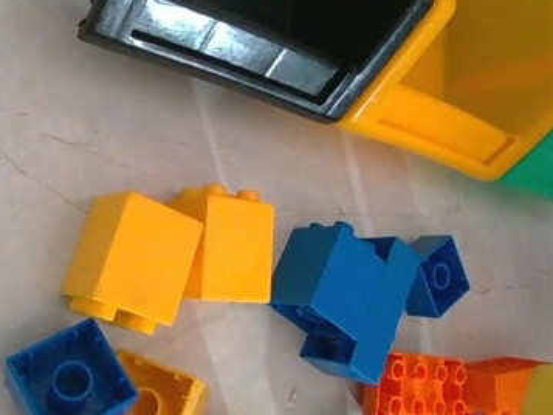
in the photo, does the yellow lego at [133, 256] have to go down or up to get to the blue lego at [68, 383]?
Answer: Down
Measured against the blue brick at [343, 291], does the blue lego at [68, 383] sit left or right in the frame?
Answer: Left
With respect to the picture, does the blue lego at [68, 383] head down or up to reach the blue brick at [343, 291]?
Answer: Up
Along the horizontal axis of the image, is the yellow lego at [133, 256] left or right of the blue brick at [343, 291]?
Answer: Left
